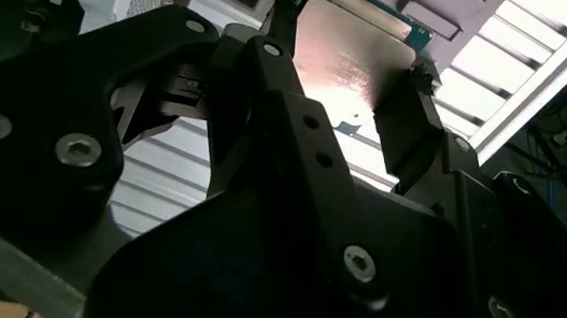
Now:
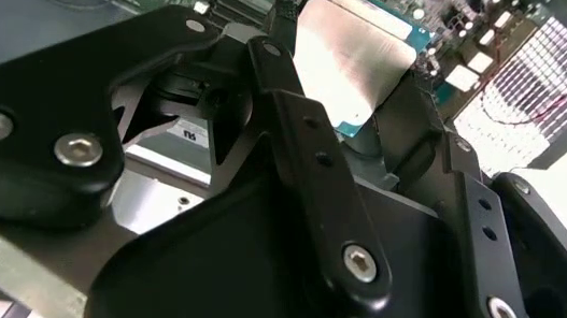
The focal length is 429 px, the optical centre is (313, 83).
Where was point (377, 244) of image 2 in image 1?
on the gripper
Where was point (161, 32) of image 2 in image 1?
on the gripper
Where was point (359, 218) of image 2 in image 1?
on the gripper
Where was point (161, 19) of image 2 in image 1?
on the gripper
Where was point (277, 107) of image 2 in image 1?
on the gripper
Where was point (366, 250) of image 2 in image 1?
on the gripper
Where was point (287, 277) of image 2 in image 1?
on the gripper
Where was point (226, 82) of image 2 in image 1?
on the gripper
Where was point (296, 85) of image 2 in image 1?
on the gripper
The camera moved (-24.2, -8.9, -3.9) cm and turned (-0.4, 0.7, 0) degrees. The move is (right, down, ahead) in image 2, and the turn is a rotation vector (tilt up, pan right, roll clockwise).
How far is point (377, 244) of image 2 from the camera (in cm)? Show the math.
Same point in image 1: it moves with the camera, so can't triangulate
Depth by eye: about 6.7 cm
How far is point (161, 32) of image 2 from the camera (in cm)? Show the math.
Same point in image 1: it moves with the camera, so can't triangulate
Depth by eye: about 9.8 cm
